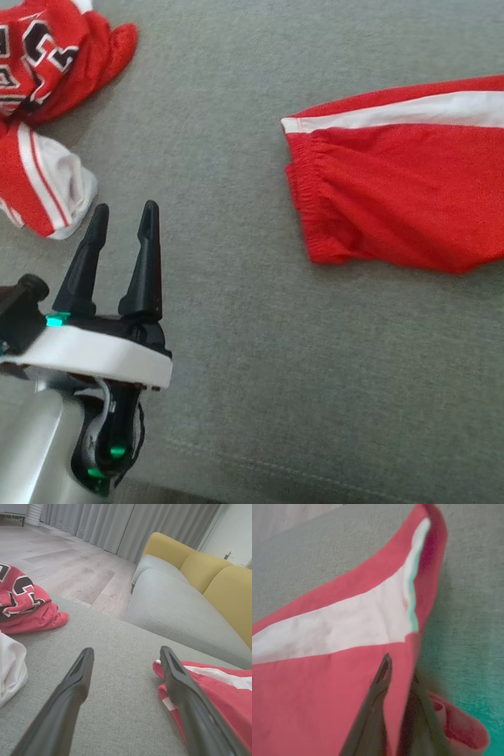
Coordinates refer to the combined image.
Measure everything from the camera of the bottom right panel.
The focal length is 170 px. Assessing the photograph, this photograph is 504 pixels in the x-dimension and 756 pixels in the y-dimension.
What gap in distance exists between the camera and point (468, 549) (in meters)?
0.11

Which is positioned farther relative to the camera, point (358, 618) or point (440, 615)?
point (358, 618)

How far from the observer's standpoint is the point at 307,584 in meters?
0.18

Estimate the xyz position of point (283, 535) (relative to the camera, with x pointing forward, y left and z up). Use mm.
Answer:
(259, 130, 130)

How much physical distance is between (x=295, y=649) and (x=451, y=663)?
121mm

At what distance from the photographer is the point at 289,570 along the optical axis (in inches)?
8.35

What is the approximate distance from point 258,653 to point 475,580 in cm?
18.3

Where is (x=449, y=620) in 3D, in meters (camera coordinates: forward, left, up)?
(0.103, -0.044, 0.006)

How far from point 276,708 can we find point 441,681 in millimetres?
134

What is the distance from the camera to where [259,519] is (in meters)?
1.21

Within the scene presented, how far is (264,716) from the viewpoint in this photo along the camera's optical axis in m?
0.15

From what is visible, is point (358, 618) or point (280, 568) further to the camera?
point (280, 568)

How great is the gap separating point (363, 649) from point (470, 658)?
6.8cm

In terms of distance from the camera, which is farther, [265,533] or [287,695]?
[265,533]

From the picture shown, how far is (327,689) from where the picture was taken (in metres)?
0.12

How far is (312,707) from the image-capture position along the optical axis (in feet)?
0.42

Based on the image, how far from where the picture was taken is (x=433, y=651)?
10.3cm

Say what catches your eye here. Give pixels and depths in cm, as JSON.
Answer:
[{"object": "red cloth", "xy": [293, 679], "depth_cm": 14.2}]
